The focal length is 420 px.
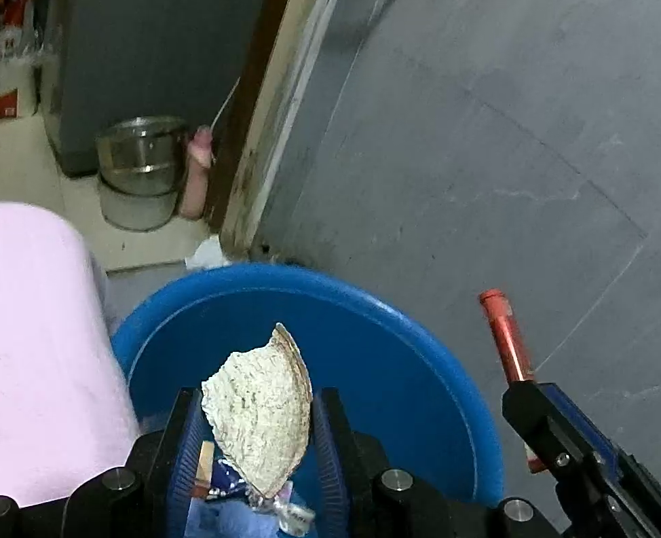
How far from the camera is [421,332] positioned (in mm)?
342

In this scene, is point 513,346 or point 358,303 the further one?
point 358,303

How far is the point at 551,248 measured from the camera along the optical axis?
1.714 feet

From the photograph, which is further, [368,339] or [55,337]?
[368,339]

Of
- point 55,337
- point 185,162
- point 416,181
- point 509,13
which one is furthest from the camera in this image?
point 185,162

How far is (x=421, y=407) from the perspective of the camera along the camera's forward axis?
323 millimetres

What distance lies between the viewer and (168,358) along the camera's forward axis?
279 mm

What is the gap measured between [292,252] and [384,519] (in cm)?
93.1

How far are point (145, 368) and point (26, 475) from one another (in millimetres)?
154

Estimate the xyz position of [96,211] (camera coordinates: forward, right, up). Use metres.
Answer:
(0.908, -0.571, 0.151)

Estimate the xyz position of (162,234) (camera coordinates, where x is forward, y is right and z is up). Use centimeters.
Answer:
(94.0, -39.9, 8.6)

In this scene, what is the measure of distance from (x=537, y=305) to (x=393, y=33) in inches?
20.40

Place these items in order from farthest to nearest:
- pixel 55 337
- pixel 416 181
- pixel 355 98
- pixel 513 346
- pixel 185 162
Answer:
pixel 185 162
pixel 355 98
pixel 416 181
pixel 513 346
pixel 55 337

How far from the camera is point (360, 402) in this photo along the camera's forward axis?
363mm

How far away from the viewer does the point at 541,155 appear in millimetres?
515

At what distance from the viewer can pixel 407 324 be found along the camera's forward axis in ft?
1.133

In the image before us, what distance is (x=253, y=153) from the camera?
83.1 cm

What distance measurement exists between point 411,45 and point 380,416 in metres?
0.605

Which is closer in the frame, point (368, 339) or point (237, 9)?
point (368, 339)

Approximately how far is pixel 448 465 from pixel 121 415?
9.45 inches

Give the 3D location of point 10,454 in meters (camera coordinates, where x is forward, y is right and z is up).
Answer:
(0.092, -0.098, -0.058)

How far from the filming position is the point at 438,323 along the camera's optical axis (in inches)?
27.18

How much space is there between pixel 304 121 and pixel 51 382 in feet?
2.518
